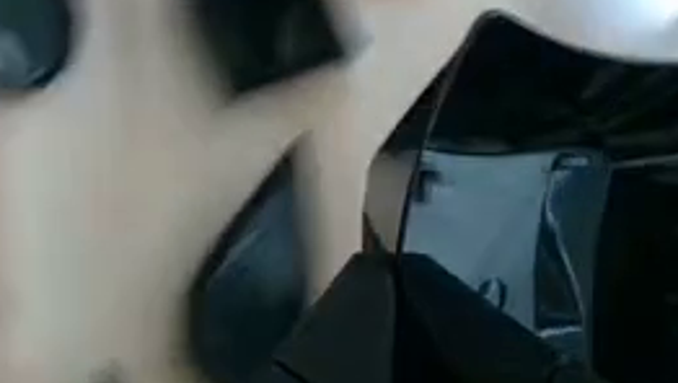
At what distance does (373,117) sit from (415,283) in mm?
259

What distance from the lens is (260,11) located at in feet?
1.089

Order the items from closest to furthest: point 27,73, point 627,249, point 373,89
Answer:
point 627,249
point 27,73
point 373,89

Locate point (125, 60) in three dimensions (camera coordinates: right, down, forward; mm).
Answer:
(-81, -49, 315)

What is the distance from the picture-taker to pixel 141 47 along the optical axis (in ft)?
1.045

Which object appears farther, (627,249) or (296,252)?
(296,252)

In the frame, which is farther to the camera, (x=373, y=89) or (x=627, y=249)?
(x=373, y=89)

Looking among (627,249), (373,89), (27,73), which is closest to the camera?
(627,249)

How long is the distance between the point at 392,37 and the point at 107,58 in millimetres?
122

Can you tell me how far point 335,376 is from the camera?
0.072 meters

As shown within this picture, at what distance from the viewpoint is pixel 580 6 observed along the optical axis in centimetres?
40.8

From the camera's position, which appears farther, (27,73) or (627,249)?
(27,73)

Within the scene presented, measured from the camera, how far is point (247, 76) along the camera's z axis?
1.069ft

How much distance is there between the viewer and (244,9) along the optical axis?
0.330 m

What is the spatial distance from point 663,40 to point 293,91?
205mm

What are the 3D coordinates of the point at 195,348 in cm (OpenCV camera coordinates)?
(-5.0, 5.4, 29.5)

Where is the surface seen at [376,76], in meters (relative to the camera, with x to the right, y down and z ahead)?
(0.016, -0.049, 0.356)

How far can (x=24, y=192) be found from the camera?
0.956 ft

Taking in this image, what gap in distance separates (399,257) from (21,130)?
22.8 cm

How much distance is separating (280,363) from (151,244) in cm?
23.7

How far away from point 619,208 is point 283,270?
168mm

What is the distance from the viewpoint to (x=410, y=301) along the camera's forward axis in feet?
0.300

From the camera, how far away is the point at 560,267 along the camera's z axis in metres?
0.155
